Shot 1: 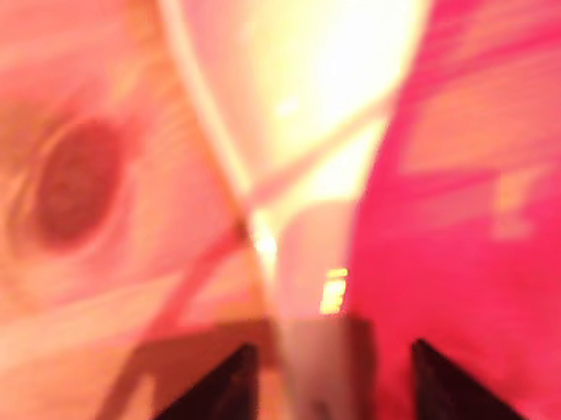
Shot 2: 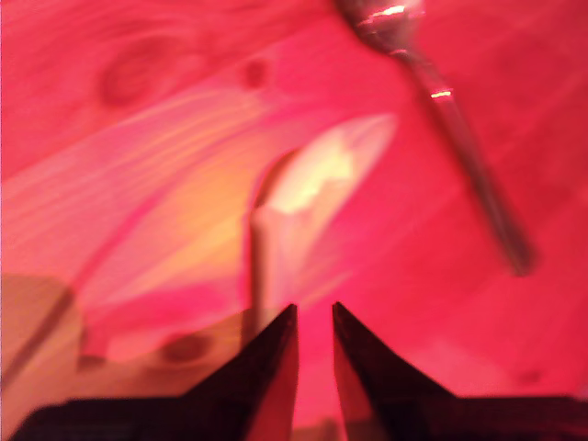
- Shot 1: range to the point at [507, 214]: 15 centimeters
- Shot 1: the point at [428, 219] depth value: 15 centimeters
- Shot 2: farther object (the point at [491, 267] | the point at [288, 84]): The point at [491, 267]
